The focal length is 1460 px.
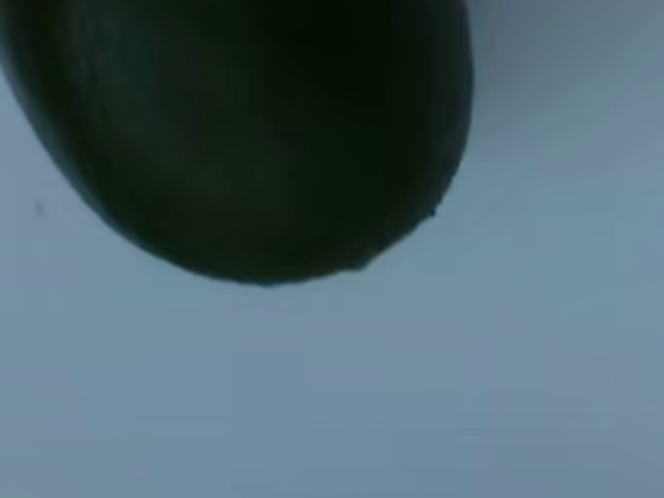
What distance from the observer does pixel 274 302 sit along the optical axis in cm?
25.1

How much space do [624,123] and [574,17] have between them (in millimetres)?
21

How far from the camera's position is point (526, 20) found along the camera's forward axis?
227mm

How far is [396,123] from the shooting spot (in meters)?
0.17

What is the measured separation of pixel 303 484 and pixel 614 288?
0.223 feet

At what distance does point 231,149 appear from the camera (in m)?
0.17

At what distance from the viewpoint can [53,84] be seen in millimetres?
168

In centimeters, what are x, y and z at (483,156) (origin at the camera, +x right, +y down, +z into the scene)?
(2.5, -1.5, 23.8)

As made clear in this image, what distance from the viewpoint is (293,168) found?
0.559 feet

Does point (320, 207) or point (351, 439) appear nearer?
point (320, 207)

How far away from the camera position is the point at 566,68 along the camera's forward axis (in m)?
0.23

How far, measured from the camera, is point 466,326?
0.25m

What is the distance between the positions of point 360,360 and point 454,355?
1.6 cm

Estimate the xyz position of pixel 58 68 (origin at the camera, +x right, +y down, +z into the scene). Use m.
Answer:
(-0.031, -0.021, 0.166)

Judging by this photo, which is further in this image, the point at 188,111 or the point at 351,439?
the point at 351,439

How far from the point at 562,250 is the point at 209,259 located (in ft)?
0.28

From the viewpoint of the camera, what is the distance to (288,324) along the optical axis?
253 mm

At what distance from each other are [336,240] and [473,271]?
0.07 meters

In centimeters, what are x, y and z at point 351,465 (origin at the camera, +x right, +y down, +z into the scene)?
(0.3, 4.0, 26.8)
